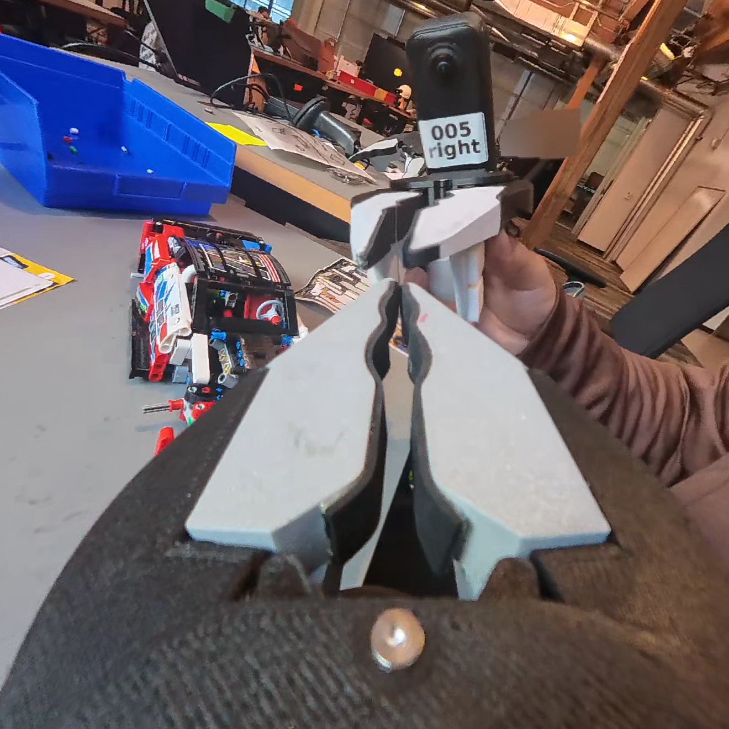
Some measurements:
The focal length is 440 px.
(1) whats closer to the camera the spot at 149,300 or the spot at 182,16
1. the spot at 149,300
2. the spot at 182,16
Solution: 1
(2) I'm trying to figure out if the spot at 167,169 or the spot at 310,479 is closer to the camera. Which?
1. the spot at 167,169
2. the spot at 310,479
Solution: 2
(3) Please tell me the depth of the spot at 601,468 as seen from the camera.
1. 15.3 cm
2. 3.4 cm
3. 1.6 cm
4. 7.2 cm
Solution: 4
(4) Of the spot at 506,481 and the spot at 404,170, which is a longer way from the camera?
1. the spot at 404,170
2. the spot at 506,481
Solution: 1
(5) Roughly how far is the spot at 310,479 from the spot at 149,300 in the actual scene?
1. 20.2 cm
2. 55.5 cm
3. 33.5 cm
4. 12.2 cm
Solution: 3
